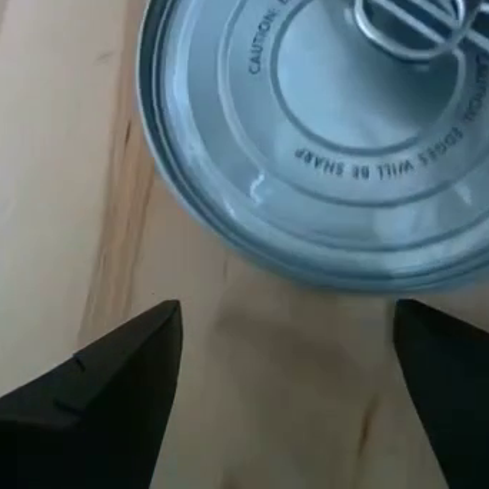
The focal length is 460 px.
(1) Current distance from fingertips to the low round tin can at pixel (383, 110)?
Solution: 5.2 cm
